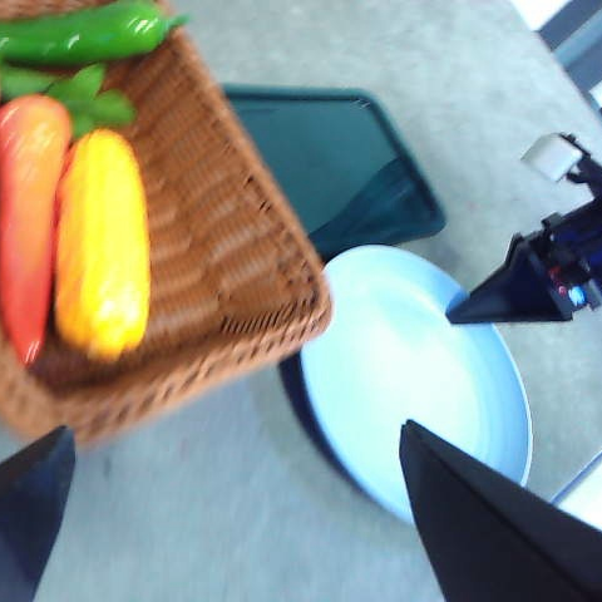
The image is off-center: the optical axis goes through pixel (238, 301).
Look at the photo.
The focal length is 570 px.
### so where's the green pepper relative to the camera? x, y, z please, in cm, axes x right, y up, z backward.
(-10.6, 16.6, -35.1)

### in camera coordinates (x right, y up, z backward), what is the position of the orange-red vegetable? use cm.
(-10.7, 4.8, -28.9)

### how far is the corn from the camera along each axis (x right, y up, z backward)? give three numbers in cm.
(-6.7, 2.8, -27.9)

